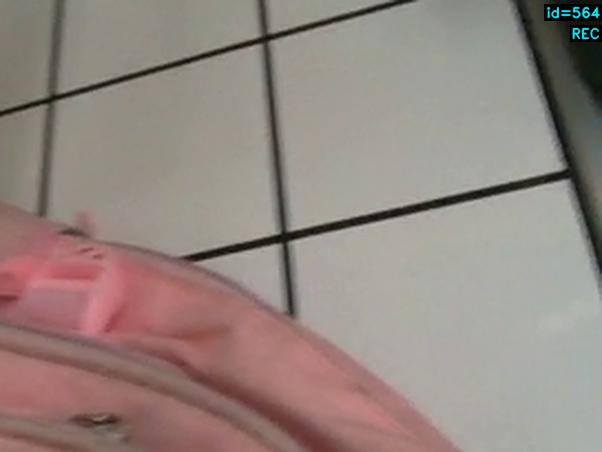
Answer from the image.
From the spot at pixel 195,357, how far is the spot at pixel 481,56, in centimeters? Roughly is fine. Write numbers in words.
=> Seventeen centimetres.
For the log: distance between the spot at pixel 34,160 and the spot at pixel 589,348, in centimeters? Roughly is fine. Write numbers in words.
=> Twenty-four centimetres.
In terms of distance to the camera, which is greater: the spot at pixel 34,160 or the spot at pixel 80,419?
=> The spot at pixel 34,160.
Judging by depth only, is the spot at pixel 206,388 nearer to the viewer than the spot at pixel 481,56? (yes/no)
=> Yes.
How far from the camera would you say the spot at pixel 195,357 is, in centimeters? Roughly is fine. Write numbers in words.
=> Twenty-four centimetres.
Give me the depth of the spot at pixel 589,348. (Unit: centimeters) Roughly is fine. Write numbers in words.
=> Twenty-seven centimetres.
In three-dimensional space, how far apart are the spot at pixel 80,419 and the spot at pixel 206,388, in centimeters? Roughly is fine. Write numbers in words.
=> Three centimetres.
